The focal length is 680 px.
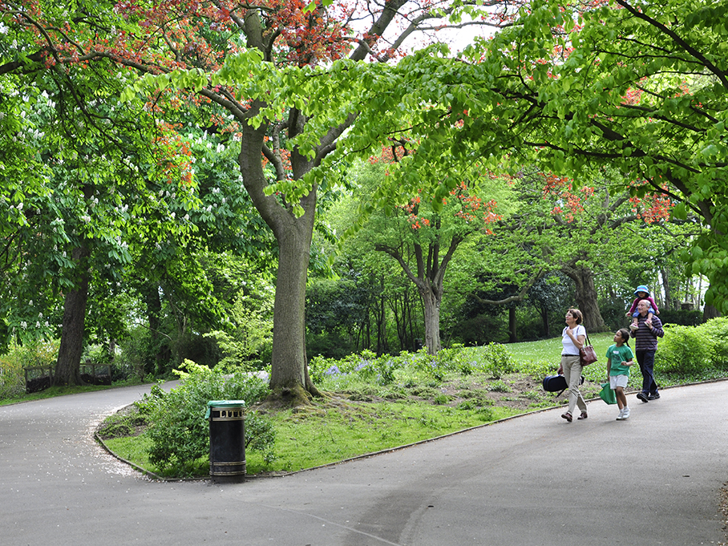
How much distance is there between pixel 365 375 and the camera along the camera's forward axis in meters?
17.2

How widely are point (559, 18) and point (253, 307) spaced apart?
948 inches

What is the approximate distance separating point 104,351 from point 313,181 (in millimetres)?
32816

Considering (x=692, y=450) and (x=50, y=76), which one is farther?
(x=50, y=76)

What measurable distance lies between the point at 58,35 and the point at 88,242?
10.6 meters

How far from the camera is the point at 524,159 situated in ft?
25.3

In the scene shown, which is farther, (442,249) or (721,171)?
(442,249)

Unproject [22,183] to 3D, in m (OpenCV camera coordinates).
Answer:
(-8.33, -2.19, 16.60)

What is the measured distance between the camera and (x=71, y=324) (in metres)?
25.9

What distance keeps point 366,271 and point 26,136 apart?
27275 mm

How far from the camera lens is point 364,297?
4366 centimetres

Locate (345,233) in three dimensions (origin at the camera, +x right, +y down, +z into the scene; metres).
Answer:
(-0.23, -0.49, 8.46)

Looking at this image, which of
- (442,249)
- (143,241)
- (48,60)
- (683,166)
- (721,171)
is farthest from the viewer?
(442,249)

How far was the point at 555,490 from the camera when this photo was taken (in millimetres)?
6880

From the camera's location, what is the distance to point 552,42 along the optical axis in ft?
21.1

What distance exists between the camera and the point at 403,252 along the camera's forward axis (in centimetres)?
3157

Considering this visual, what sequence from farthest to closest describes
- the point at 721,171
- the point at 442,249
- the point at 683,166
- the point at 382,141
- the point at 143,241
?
1. the point at 442,249
2. the point at 143,241
3. the point at 382,141
4. the point at 683,166
5. the point at 721,171

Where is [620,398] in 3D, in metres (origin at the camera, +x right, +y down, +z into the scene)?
(4.19, 2.06, 11.02)

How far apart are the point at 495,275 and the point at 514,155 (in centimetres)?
3180

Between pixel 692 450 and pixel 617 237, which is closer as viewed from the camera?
pixel 692 450

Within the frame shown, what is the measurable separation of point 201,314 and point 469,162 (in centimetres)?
1725

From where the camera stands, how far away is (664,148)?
274 inches

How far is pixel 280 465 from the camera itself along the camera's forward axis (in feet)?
29.2
